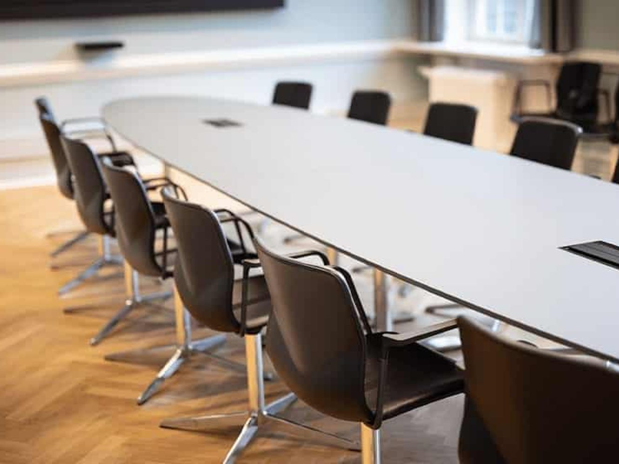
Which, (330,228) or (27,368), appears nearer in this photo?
(330,228)

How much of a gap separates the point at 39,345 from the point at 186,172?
43.6 inches

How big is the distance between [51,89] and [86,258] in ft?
10.8

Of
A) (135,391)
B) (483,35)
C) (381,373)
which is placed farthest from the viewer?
(483,35)

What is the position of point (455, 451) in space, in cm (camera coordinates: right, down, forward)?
(50, 76, 329)

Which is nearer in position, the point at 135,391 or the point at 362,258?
the point at 362,258

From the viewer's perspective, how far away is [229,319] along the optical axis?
314 cm

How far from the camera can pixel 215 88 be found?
921 centimetres

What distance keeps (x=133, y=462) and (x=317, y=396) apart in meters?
1.06

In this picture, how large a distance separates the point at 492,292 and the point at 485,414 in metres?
0.46

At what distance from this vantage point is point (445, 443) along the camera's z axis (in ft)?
11.0

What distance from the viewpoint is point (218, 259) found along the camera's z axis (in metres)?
3.07

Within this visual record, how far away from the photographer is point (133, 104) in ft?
21.8

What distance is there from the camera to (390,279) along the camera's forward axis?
16.4ft

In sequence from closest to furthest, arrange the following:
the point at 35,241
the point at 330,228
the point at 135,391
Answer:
1. the point at 330,228
2. the point at 135,391
3. the point at 35,241

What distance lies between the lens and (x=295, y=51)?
9.42 meters

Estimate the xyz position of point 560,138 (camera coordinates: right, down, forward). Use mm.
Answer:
(1133, -422, 4295)

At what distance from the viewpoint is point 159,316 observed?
4781mm

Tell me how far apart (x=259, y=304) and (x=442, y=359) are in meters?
0.80

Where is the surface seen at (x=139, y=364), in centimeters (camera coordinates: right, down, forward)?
(-75, 59, 420)

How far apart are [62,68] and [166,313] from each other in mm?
4492

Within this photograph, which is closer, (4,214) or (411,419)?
(411,419)

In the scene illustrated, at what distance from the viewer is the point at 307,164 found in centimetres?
428
